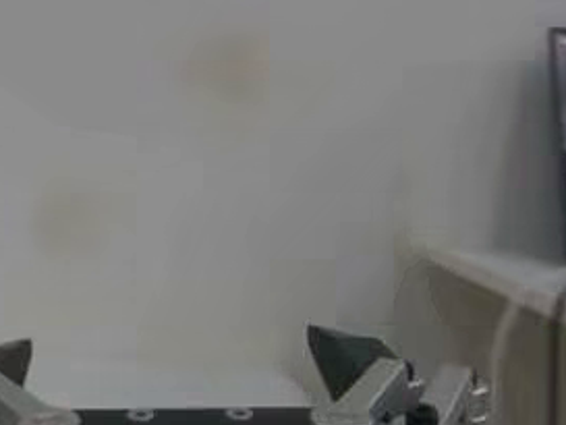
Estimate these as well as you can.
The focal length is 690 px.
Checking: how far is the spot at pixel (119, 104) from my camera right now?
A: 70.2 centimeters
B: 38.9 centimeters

A

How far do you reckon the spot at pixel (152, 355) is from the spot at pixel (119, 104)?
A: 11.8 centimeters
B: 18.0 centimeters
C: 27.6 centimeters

C

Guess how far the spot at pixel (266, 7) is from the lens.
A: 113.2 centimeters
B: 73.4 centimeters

B

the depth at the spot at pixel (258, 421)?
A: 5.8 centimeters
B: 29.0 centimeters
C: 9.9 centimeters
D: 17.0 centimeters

D

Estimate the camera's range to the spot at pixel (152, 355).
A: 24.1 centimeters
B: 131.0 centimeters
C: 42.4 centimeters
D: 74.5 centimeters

D

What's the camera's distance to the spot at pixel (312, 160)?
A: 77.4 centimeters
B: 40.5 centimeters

A

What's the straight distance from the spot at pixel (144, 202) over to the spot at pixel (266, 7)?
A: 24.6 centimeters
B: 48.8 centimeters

A

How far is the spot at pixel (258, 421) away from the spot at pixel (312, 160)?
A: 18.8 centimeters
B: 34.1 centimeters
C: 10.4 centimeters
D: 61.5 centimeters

D

